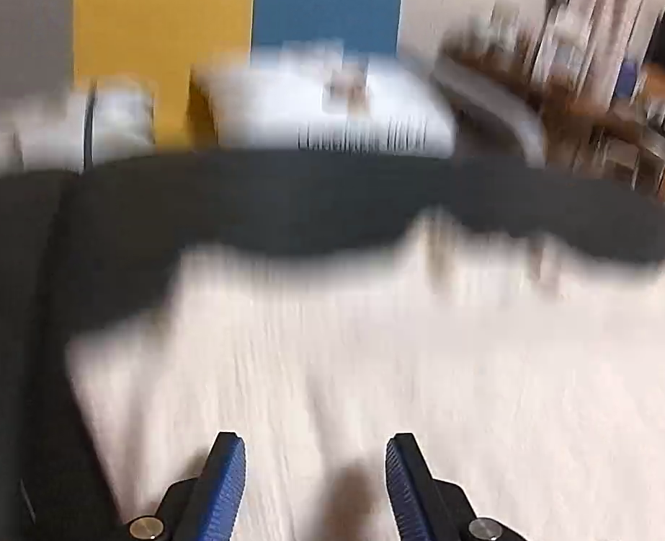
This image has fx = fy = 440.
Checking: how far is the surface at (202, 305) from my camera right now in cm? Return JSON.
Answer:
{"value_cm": 20}
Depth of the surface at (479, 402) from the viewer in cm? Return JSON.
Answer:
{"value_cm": 18}
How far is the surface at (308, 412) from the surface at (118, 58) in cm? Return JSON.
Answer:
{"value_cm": 87}
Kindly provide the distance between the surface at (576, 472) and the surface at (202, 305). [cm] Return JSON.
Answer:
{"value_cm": 19}
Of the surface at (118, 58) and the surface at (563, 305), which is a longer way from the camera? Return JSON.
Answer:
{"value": "surface at (118, 58)"}
